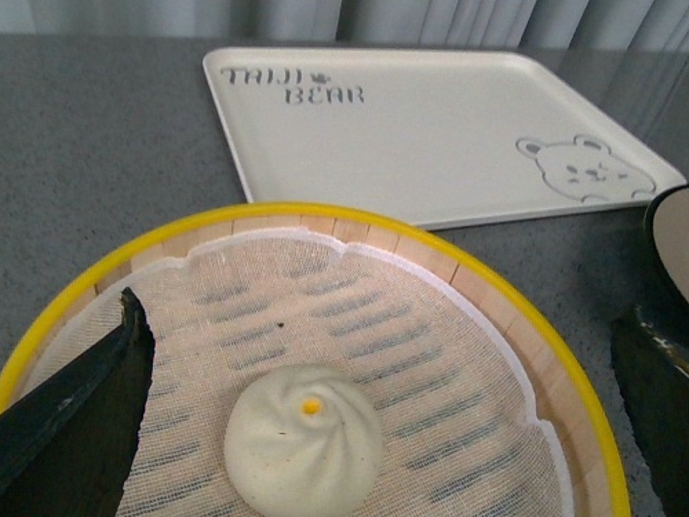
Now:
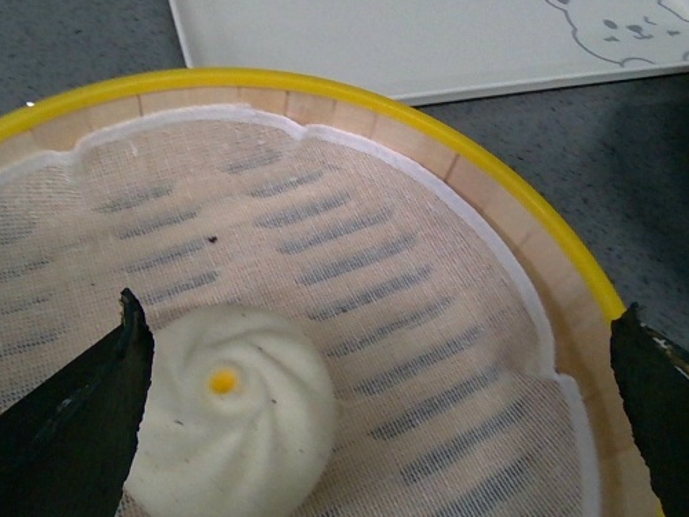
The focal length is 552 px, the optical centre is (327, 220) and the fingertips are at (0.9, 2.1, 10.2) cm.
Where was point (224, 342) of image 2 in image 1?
[308, 383]
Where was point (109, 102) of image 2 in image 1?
[213, 224]
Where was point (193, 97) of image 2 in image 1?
[269, 222]
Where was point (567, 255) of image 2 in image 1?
[540, 334]
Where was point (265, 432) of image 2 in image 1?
[339, 442]
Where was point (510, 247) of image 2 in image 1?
[500, 331]
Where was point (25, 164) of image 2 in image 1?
[154, 266]
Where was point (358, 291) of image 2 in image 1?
[389, 364]
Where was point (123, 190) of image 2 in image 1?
[214, 288]
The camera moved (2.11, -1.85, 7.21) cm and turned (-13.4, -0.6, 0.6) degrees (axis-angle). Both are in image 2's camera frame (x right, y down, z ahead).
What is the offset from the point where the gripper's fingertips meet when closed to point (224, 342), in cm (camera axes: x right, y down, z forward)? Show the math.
In image 1: (308, 383)
Lens distortion: small
Without the rotation = (308, 383) rotated by (13.4, 0.6, -0.6) degrees = (315, 250)
Disparity in y = 250 - 342 = -92 px
Pixels from centre = 250 - 220 = 30 px
Depth = (focal length · move down - pixels from centre · move ahead) / disparity = (552 · (-1.85) - 30 · 7.21) / (-92) = (-1021.2 - 216.3) / (-92) = -1237.5 / (-92) = 13.5 cm
Right of the camera = (x - centre x) · depth / focal length = (224 - 327) · 13.5 / 552 = -2.5 cm
Down from the camera = (y - centre y) · depth / focal length = (342 - 220) · 13.5 / 552 = 3.0 cm
Offset = (right, down, depth) - fingertips = (-2.5, 3.0, 13.5) - (0.9, 2.1, 10.2) = (-3.4, 0.9, 3.3) cm
Between the fingers? no
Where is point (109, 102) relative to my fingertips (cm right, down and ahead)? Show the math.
In image 1: (213, 224)
Lens distortion: small
Without the rotation = (213, 224) rotated by (13.4, 0.6, -0.6) degrees = (216, 94)
Disparity in x = 216 - 109 = 107 px
Pixels from centre = 216 - 327 = -111 px
Depth = (focal length · move right - pixels from centre · move ahead) / disparity = (552 · 2.11 - (-111) · 7.21) / 107 = (1164.72 - (-800.31)) / 107 = 1965.03 / 107 = 18.4 cm
Right of the camera = (x - centre x) · depth / focal length = (109 - 327) · 18.4 / 552 = -7.3 cm
Down from the camera = (y - centre y) · depth / focal length = (102 - 220) · 18.4 / 552 = -3.9 cm
Offset = (right, down, depth) - fingertips = (-7.3, -3.9, 18.4) - (0.9, 2.1, 10.2) = (-8.2, -6.0, 8.2) cm
Between the fingers? no
